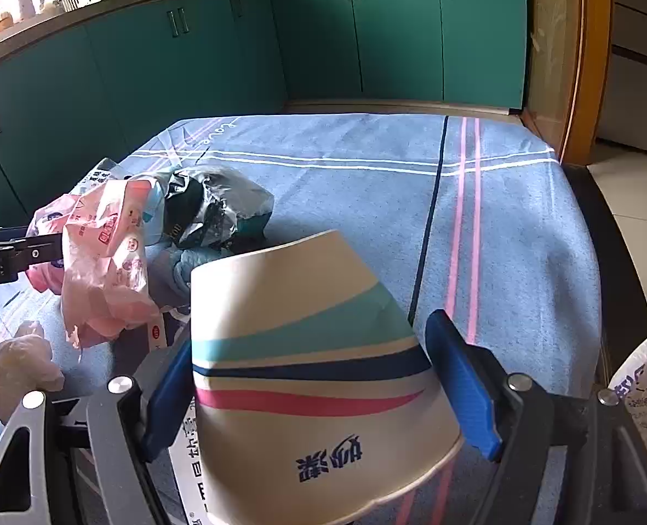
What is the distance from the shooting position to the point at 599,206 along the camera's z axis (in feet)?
2.89

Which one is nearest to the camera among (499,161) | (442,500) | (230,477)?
(230,477)

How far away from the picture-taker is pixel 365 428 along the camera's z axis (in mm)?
82

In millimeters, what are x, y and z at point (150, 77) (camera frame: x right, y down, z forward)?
(-541, -560, 831)

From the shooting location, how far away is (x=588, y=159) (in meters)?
1.03

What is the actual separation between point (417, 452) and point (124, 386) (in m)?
0.08

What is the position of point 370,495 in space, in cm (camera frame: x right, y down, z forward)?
(1.2, 6.4, 7.5)

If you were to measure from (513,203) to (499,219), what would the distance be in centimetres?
2.2

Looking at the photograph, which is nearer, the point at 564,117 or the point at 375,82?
the point at 564,117

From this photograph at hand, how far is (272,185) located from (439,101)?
155.4 centimetres

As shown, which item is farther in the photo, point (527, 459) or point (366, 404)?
point (366, 404)

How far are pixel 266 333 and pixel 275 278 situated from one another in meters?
0.01

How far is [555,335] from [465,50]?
1604mm

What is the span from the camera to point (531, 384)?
0.232ft

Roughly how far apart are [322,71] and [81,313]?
1744 millimetres

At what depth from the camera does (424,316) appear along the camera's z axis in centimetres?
18.2

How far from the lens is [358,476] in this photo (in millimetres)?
77

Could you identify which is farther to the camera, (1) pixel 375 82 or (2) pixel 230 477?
(1) pixel 375 82

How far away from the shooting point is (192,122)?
0.47 m

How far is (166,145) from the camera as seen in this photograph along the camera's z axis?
0.41 m

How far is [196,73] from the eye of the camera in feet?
3.34

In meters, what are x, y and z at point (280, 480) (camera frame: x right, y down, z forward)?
(-0.011, 0.057, 0.073)

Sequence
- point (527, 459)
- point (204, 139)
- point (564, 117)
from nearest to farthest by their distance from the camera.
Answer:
1. point (527, 459)
2. point (204, 139)
3. point (564, 117)
